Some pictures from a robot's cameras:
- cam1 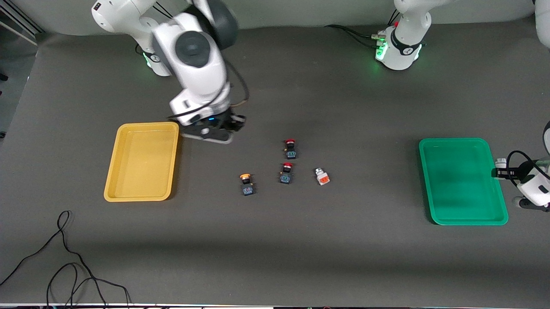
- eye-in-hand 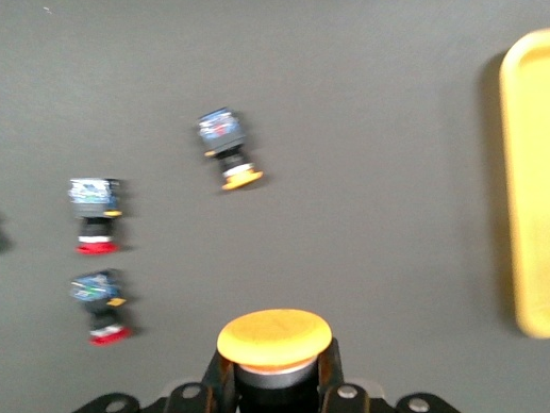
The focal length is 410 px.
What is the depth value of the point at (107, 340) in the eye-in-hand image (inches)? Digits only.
17.6
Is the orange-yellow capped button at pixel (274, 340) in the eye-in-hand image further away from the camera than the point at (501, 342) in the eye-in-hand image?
no
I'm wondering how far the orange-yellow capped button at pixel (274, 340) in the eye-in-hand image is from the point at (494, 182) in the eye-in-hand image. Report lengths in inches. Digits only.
16.0
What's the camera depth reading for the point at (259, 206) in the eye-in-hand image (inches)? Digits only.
17.8
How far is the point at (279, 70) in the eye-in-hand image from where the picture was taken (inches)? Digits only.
17.1
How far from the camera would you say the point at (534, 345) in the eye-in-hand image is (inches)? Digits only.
18.8
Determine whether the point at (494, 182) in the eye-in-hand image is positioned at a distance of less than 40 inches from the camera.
yes
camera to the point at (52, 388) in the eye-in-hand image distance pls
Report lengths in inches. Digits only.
18.8
